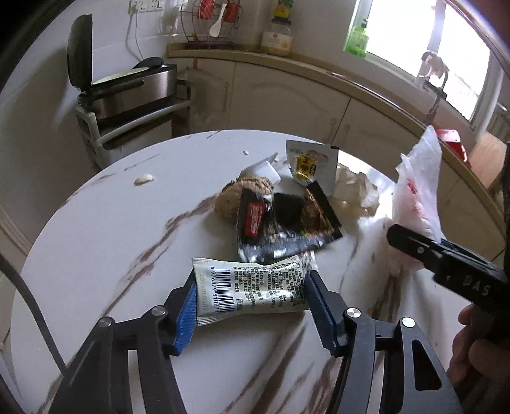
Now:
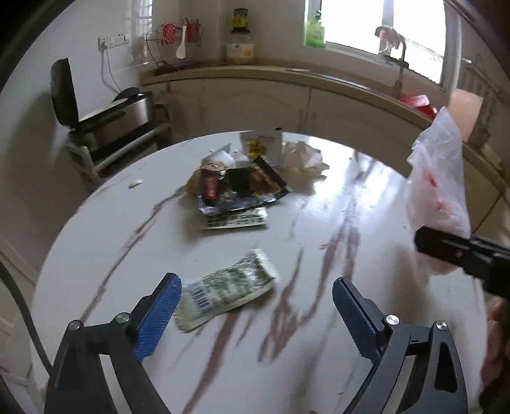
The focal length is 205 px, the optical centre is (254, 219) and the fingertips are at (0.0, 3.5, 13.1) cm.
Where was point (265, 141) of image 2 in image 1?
[318, 158]
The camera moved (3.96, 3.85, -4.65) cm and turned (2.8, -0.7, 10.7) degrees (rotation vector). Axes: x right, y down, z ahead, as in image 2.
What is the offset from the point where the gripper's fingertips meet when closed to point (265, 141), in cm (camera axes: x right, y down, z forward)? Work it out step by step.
Same point in image 1: (318, 158)
Lens distortion: small
Corrected for the turn = (318, 158) rotated by (-2.8, 0.7, -10.7) degrees = (308, 158)
Disparity in x = 308 − 265 = 43 px
Pixels from centre = 308 − 254 = 54 px
Depth = (focal length × move right − pixels from centre × move ahead) ÷ disparity = (205 × 3.96 − 54 × (-4.65)) ÷ 43 = (811.8 − (-251.1)) ÷ 43 = 1062.9 ÷ 43 = 24.7 cm
Right of the camera ≈ 1.5 cm
Down from the camera ≈ -10.0 cm
From the fingertips = (right, down, depth) − fingertips = (1.5, -10.0, 24.7) − (0.0, 3.5, 13.1) = (1.5, -13.5, 11.6) cm
Between the fingers? no
